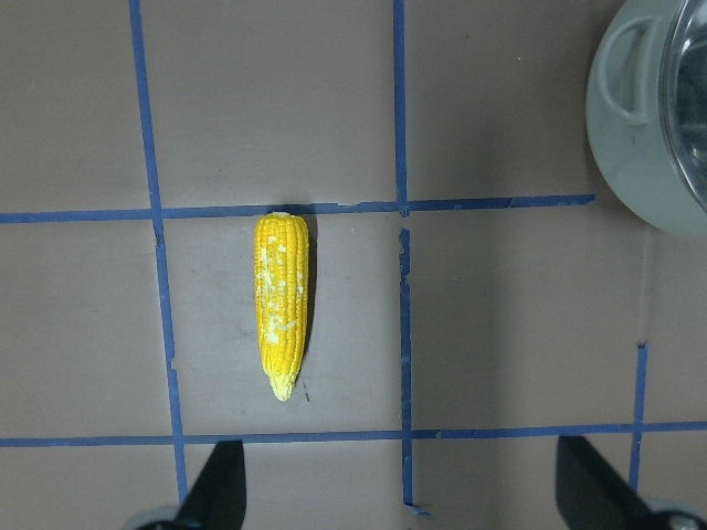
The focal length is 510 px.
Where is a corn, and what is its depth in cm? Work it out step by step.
Location: (281, 267)
Endpoints: (281, 213), (281, 400)
Size in the image = 400 − 213 = 187 px
Real size ≈ 18.2 cm
Depth = focal length × real size ÷ size in the image = 510 × 18.2 ÷ 187 = 49.6 cm
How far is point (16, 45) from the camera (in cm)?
46.7
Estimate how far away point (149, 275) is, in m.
0.506
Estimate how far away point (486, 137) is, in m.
0.479
